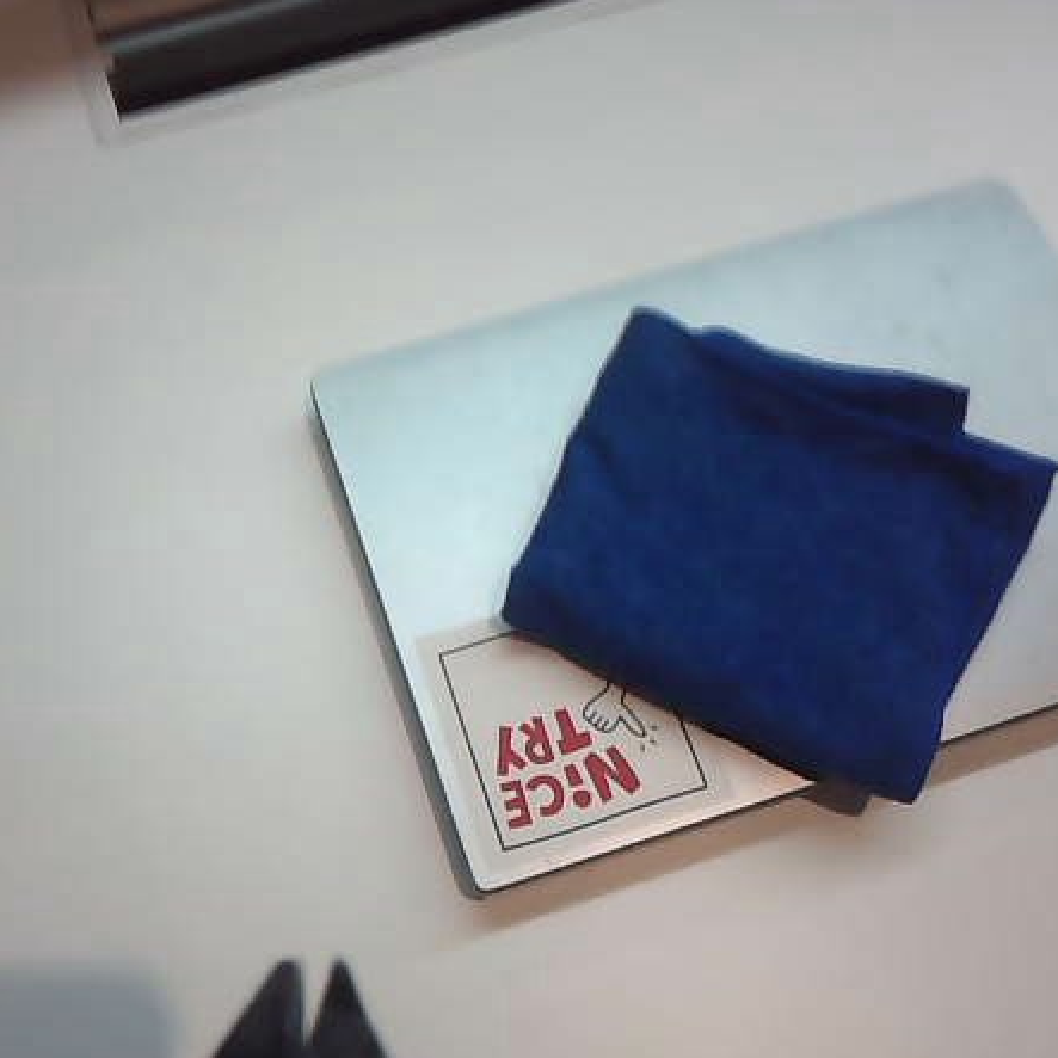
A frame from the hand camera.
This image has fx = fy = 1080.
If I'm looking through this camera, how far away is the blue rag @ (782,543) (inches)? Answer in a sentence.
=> The camera is separated from the blue rag @ (782,543) by 15.9 inches.
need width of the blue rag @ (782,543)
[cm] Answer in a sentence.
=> The blue rag @ (782,543) is approximately 16.2 centimetres in width.
